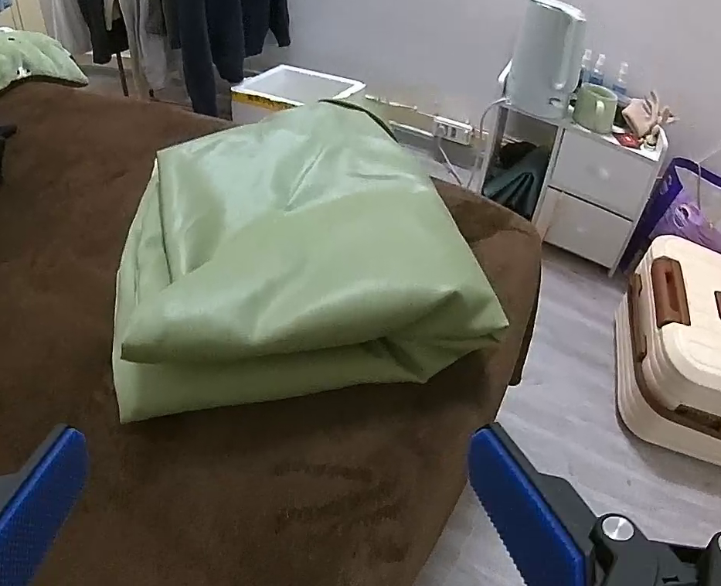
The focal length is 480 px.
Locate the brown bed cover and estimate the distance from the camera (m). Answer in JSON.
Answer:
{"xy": [37, 403], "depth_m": 0.307}

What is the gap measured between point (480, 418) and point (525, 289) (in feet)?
0.491

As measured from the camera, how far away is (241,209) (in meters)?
0.385

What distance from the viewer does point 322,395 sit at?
1.097 ft

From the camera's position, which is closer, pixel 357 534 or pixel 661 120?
pixel 357 534

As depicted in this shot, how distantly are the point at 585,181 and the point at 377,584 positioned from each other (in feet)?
3.374

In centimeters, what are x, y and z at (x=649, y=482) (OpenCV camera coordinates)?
(58.0, 35.5, 74.8)

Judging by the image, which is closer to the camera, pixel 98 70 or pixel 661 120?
pixel 661 120

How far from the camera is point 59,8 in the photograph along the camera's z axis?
1.118 meters

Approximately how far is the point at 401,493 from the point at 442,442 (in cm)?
4.8

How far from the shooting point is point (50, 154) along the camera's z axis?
566 millimetres

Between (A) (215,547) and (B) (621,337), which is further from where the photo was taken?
(B) (621,337)

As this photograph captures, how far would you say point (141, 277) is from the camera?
12.88 inches

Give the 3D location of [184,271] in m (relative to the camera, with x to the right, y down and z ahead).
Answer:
(-0.129, -0.016, 0.332)

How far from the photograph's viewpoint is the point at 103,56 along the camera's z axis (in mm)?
1188

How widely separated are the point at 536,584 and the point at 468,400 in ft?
0.889

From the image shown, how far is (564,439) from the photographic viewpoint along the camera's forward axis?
811 millimetres

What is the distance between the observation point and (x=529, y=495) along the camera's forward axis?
86mm
